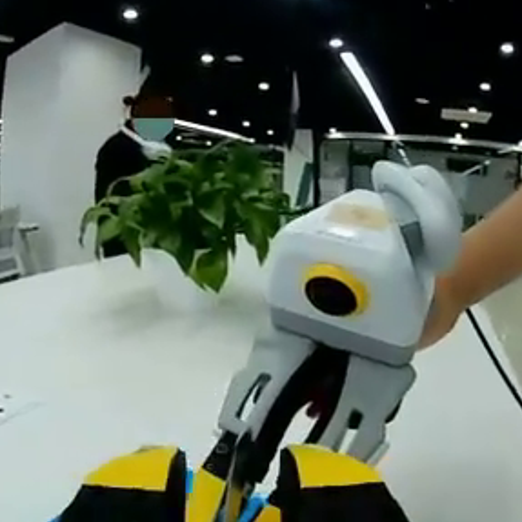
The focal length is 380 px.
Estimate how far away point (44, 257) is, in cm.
303.1
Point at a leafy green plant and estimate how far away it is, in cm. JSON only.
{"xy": [195, 200], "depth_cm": 64.2}
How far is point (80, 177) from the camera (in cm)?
307.1
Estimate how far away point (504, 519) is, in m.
0.21
